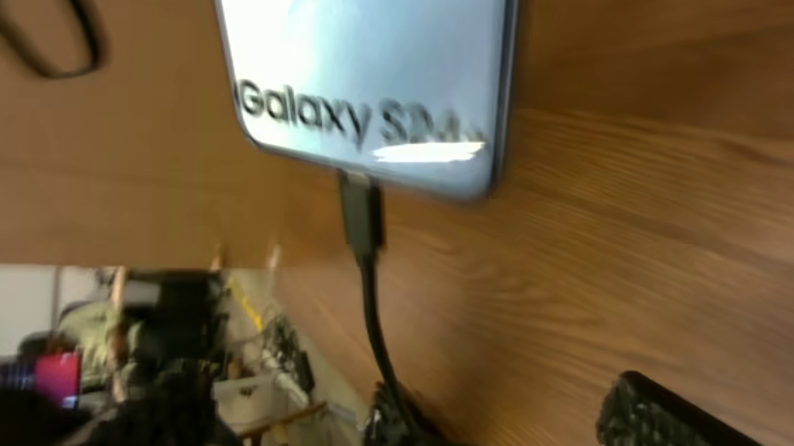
Align with the phone near <369, 52>: left or right?
left
How far ahead along the tool axis is the phone near <369, 52> from the TCP in m? Just the number.
0.032
Report the phone near <369, 52>'s offset above or below the gripper's aim line in the gripper frame. Give it in m.
up by 0.064
